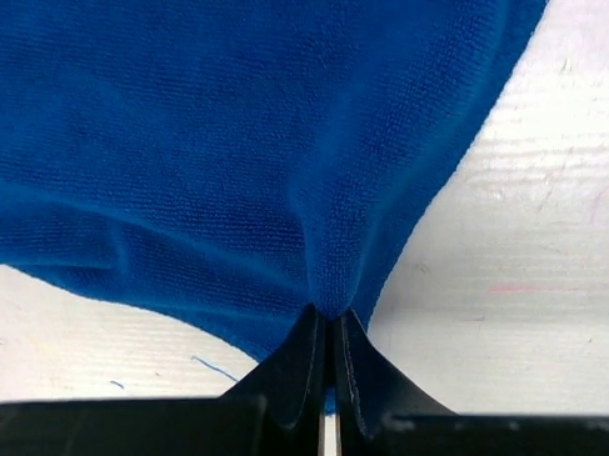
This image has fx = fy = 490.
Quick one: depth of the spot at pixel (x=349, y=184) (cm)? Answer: Roughly 12.8 centimeters.
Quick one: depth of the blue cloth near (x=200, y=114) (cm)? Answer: Roughly 13.7 centimeters.
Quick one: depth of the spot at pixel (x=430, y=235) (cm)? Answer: Roughly 14.4 centimeters.
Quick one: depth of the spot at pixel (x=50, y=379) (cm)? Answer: Roughly 19.9 centimeters.
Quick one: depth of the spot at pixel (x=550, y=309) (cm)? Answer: Roughly 14.8 centimeters.
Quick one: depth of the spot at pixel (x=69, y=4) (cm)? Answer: Roughly 13.0 centimeters.
